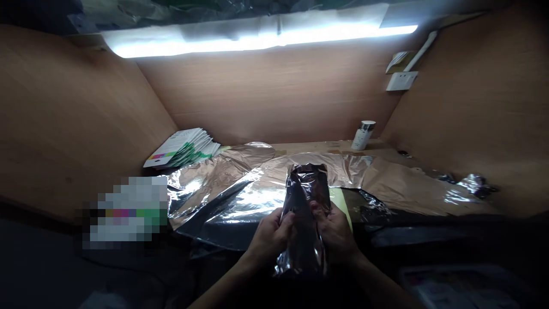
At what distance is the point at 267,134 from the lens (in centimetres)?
79.5

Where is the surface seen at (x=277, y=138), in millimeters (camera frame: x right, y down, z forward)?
(-2, -121, 813)

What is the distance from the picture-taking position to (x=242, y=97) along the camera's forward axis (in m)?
0.657

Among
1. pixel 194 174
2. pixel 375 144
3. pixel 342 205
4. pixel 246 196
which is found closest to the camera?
pixel 342 205

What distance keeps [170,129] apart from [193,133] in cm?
14.3

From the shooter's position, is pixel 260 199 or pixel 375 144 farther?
pixel 375 144

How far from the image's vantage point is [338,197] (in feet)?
1.445

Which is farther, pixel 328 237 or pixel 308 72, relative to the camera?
pixel 308 72

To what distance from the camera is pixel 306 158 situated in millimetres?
651

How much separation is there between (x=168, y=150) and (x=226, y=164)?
251 mm

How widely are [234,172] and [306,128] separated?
48.4 cm

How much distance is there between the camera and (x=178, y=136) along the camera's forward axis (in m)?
0.676

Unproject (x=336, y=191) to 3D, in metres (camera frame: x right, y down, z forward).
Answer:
(0.204, 0.173, 0.467)

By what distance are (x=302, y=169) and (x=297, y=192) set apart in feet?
0.239

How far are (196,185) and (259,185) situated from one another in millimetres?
243

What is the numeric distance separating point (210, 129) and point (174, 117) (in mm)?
205

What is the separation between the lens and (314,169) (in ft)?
1.101

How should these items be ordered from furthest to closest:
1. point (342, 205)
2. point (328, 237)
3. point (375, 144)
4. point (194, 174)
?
point (375, 144)
point (194, 174)
point (342, 205)
point (328, 237)

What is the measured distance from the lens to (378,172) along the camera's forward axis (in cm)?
51.6

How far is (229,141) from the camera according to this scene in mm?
852

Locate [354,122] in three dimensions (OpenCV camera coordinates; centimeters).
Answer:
(40.8, -21.9, 71.3)

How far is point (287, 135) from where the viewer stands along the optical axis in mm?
796
